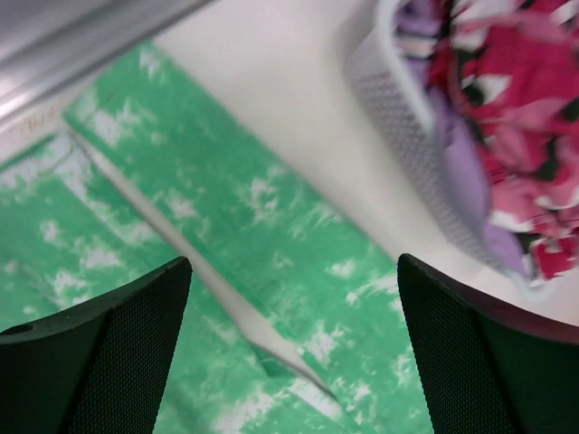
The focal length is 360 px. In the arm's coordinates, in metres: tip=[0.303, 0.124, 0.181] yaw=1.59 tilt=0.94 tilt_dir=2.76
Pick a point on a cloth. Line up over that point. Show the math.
Cloth: pixel (513, 72)
Going straight down, the gripper lands at: (198, 233)
Error right in the picture ≈ 0.210 m
Error up in the picture ≈ 0.124 m
Picture right, in the arm's axes = (cos(yaw), sin(yaw)) = (cos(1.59), sin(1.59)) = (-0.019, 1.000)
Picture up, in the arm's axes = (-sin(yaw), cos(yaw)) = (-1.000, -0.019)
Move = error right × picture right + error up × picture up = 0.210 × (-0.019, 1.000) + 0.124 × (-1.000, -0.019) = (-0.128, 0.208) m
Goal = tip + move = (0.303, 0.124) + (-0.128, 0.208) = (0.175, 0.332) m
Length of the move = √((-0.128)² + 0.208²) = 0.244 m
Lined up before moving (within 0.02 m)? 0.244 ≥ 0.02, so no
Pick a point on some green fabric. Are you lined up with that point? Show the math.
Green fabric: pixel (310, 271)
Going straight down, the gripper lands at: (198, 233)
Error right in the picture ≈ 0.109 m
Error up in the picture ≈ -0.043 m
Picture right, in the arm's axes = (cos(yaw), sin(yaw)) = (cos(1.59), sin(1.59)) = (-0.019, 1.000)
Picture up, in the arm's axes = (-sin(yaw), cos(yaw)) = (-1.000, -0.019)
Move = error right × picture right + error up × picture up = 0.109 × (-0.019, 1.000) + (-0.043) × (-1.000, -0.019) = (0.041, 0.110) m
Goal = tip + move = (0.303, 0.124) + (0.041, 0.110) = (0.344, 0.234) m
Length of the move = √(0.041² + 0.110²) = 0.117 m
Lined up (within 0.02 m)? 0.117 ≥ 0.02, so no
